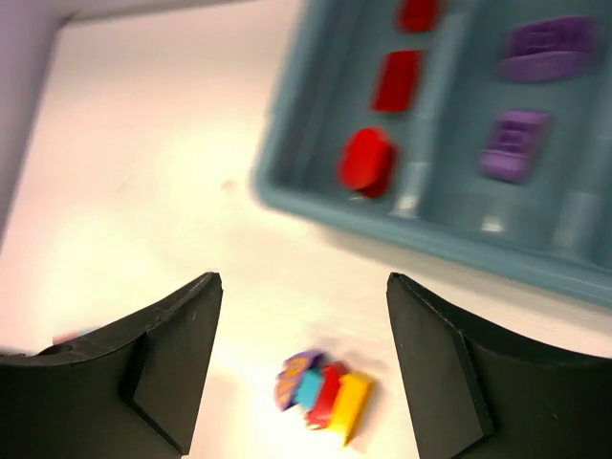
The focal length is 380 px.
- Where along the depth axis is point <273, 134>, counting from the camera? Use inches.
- Somewhere near 13.5 in.
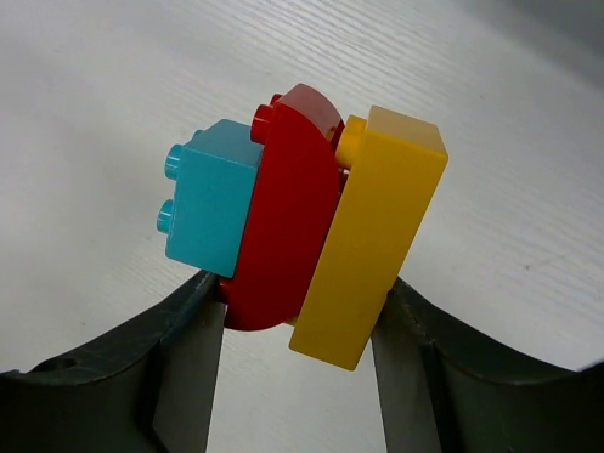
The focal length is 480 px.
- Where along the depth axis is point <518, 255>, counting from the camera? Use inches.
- Somewhere near 9.7 in.
